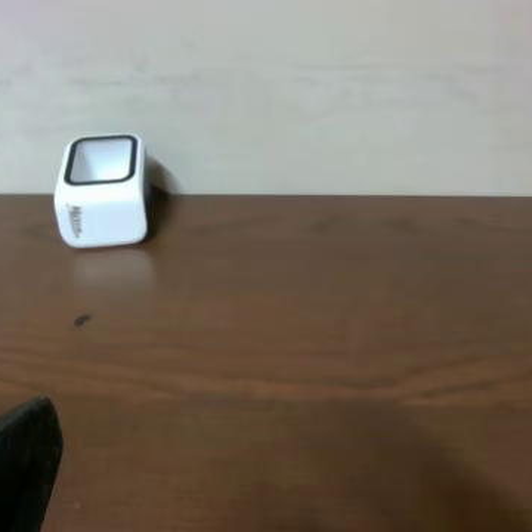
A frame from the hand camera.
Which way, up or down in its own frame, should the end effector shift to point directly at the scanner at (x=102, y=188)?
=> Down.
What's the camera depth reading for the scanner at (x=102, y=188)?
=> 48.1 centimeters.
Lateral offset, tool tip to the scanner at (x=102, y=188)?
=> 19.5 centimeters left.
